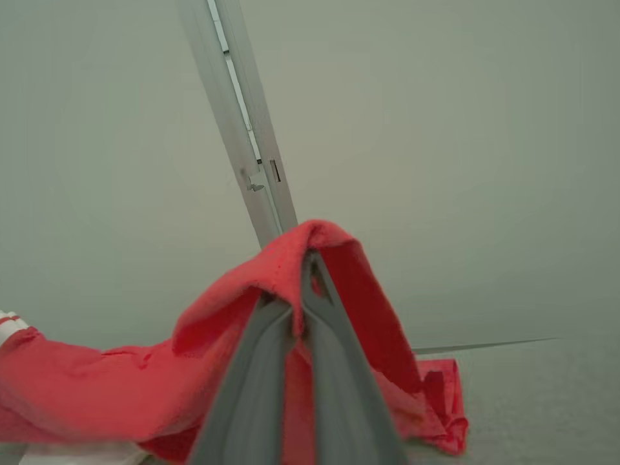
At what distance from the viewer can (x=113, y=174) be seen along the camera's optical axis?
49.8 centimetres

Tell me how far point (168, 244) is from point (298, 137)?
0.969ft

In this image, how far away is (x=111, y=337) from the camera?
2.145ft

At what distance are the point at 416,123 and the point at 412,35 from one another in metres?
0.111

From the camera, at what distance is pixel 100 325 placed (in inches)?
25.26

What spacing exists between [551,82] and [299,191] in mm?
364

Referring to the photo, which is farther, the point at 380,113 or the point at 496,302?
the point at 496,302

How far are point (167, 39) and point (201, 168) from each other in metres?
0.182

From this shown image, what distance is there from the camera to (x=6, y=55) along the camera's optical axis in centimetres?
42.5

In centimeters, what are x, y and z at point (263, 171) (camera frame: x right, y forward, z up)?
(-7.3, 49.5, 9.5)

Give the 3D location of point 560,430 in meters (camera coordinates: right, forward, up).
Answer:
(0.187, 0.241, -0.148)

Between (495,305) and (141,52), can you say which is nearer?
(141,52)

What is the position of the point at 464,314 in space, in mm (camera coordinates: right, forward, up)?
(275, 582, -147)

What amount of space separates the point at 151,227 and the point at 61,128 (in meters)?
0.208

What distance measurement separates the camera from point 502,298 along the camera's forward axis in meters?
0.561

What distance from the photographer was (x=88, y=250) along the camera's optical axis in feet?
1.851

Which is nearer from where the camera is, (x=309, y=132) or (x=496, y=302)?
(x=309, y=132)

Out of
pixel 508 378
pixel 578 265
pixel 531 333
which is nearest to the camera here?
pixel 508 378

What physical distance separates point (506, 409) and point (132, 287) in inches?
23.85

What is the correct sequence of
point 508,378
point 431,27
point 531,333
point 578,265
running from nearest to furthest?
point 508,378 → point 431,27 → point 578,265 → point 531,333

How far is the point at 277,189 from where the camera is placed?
0.508 meters

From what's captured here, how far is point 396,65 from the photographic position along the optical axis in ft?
1.389

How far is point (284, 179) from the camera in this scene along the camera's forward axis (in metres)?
0.500
